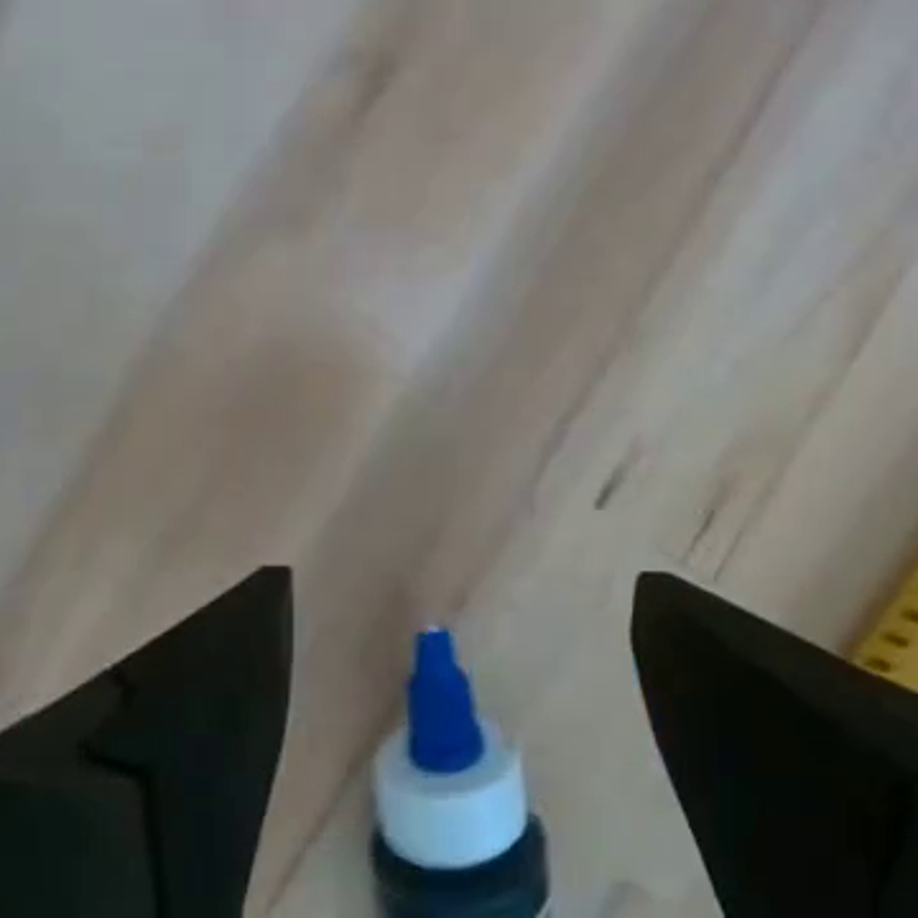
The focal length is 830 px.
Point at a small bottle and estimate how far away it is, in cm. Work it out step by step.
Pixel: (457, 845)
Edge pixels: (373, 773), (521, 773)
Size in the image = 521 - 373 = 148 px
True size ~ 2.7 cm
Depth = focal length * true size / size in the image = 830 * 2.7 / 148 = 15.1 cm
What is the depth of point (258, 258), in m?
0.145
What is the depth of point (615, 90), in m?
0.158
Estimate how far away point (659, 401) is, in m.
0.175
